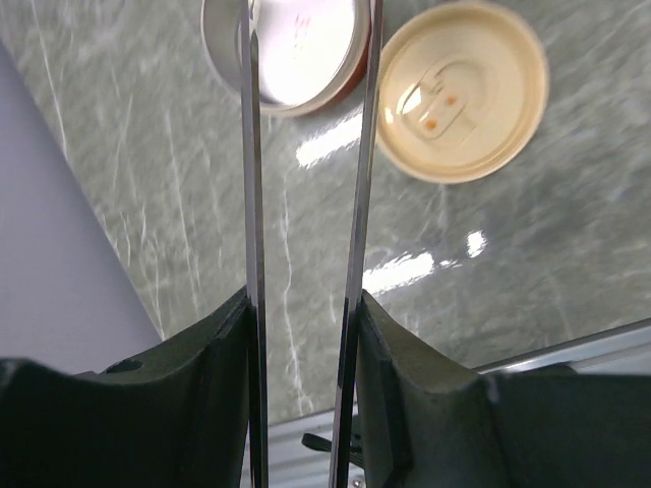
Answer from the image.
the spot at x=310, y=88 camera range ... 297 millimetres.
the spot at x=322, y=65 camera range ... 291 millimetres.
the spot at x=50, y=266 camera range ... 377 millimetres.
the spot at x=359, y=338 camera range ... 108 millimetres.
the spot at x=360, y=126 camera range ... 311 millimetres.
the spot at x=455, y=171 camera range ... 288 millimetres.
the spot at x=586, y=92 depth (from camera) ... 263 millimetres.
